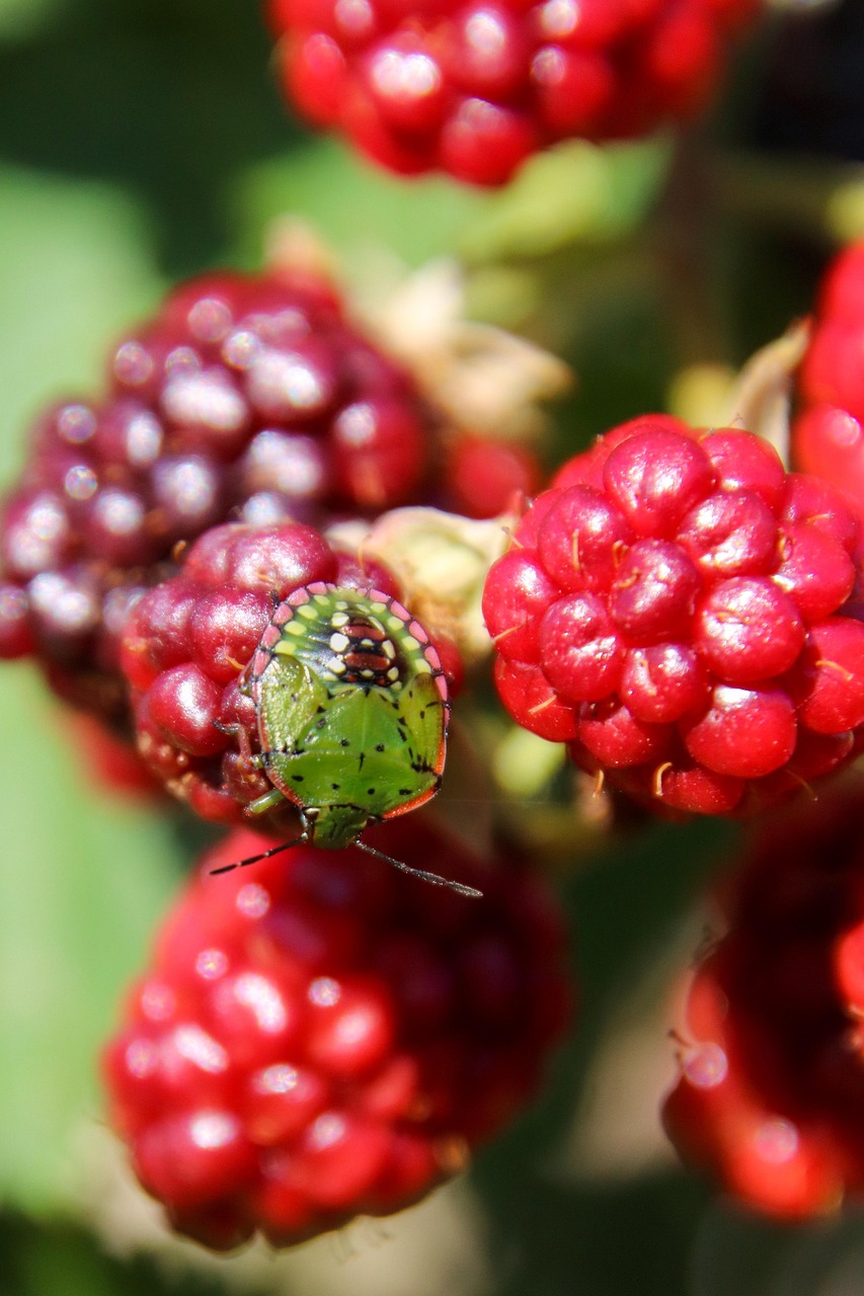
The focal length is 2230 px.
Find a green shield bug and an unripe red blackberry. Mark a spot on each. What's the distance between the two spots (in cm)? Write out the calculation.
Green shield bug: at (347, 717), depth ≈ 7.7 cm
Unripe red blackberry: at (329, 1033), depth ≈ 8.9 cm
Gap in the image plane ≈ 1.3 cm
Depth gap = 8.9 − 7.7 = 1.2 cm
Total distance = √(gap in the image plane² + depth gap²) = √(1.3² + 1.2²) = 1.8 cm
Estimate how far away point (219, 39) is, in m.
0.126
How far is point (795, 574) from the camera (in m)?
0.073
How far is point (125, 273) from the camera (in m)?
0.125
